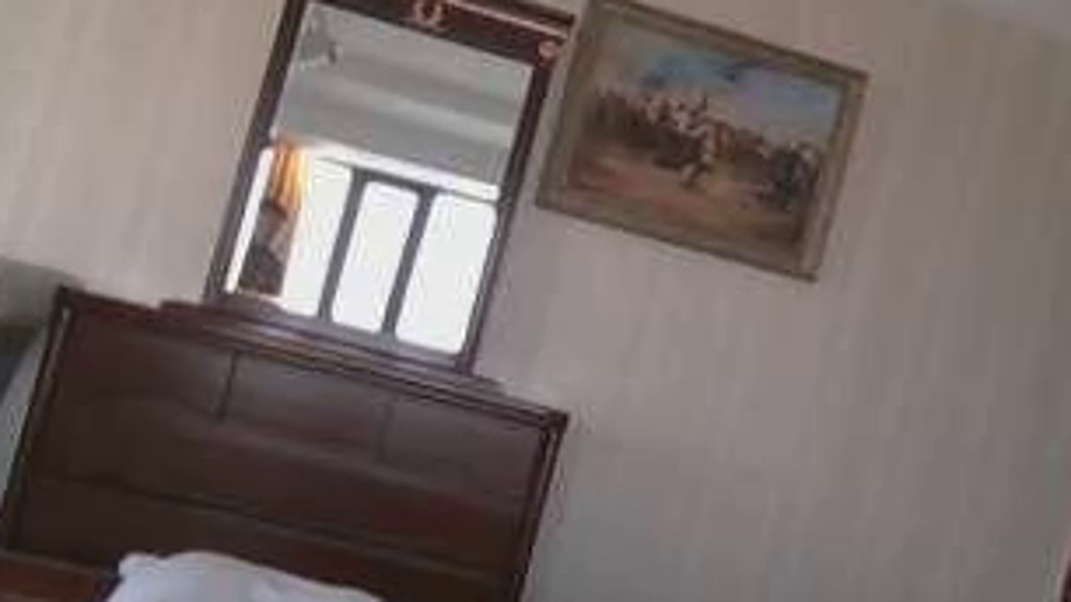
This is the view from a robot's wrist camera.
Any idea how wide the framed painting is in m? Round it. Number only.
0.8
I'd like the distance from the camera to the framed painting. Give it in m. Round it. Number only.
3.8
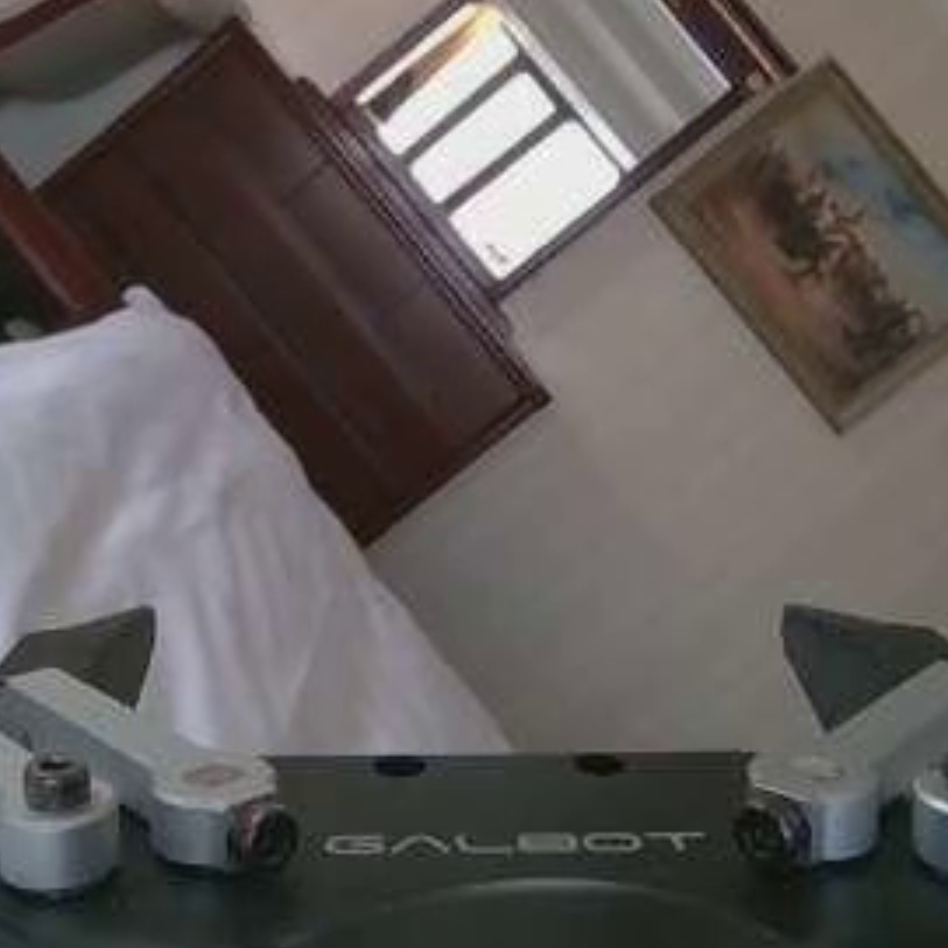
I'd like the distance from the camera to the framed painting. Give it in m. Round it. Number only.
3.7
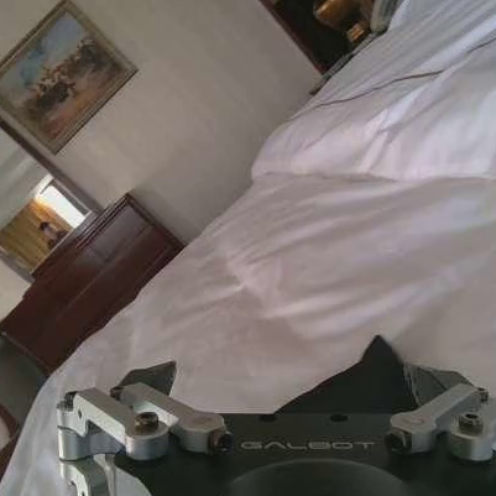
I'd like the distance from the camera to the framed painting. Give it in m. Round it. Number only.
3.2
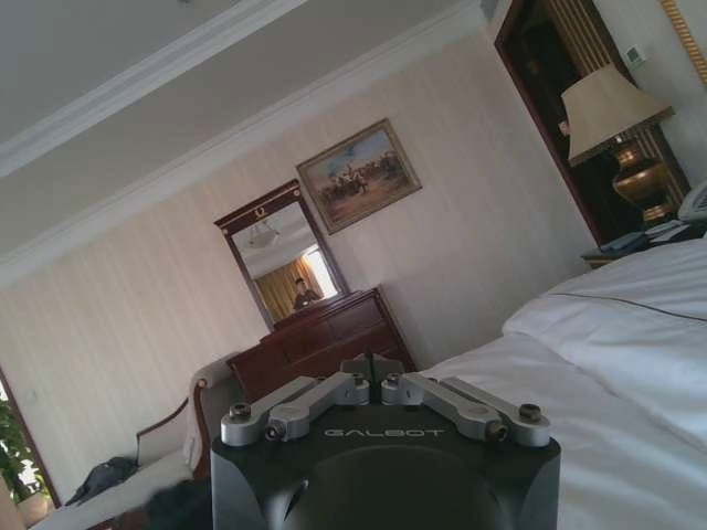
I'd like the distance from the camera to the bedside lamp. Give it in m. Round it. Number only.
1.9
